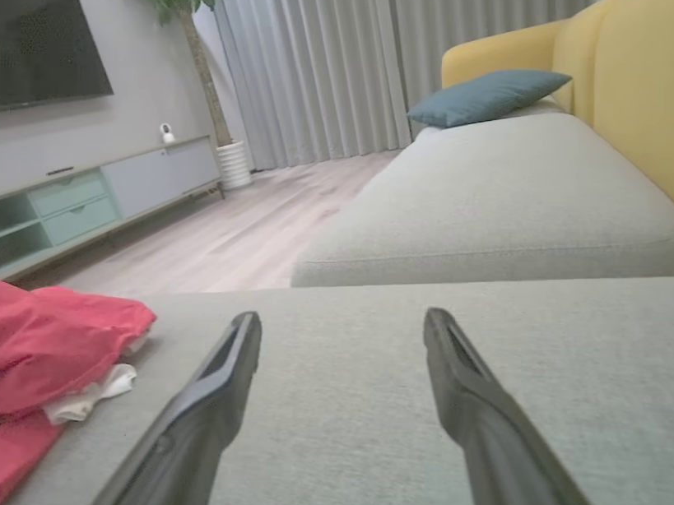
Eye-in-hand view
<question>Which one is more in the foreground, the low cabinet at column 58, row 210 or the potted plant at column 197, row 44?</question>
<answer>low cabinet</answer>
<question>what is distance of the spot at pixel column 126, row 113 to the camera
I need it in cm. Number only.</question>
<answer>293.7</answer>
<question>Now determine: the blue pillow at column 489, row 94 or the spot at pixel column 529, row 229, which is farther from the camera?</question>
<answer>blue pillow at column 489, row 94</answer>
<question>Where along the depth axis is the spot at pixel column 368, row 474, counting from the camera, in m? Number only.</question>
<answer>0.188</answer>
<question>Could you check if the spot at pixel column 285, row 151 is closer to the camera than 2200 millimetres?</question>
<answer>No.</answer>
